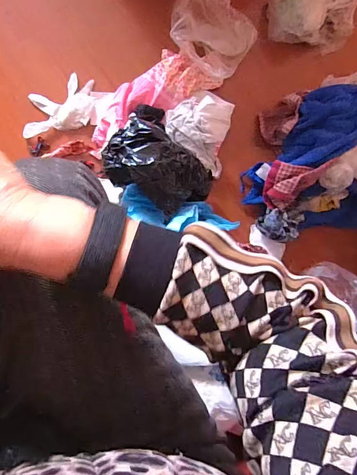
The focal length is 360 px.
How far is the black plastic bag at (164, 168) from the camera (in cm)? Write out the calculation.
Edge pixels: (134, 109), (205, 200)
Real size ≈ 21.3 cm
Size in the image = √((205 - 134)² + (200 - 109)²) = 115 px
Distance from the camera = focal length · real size / size in the image = 360 · 21.3 / 115 = 66.7 cm
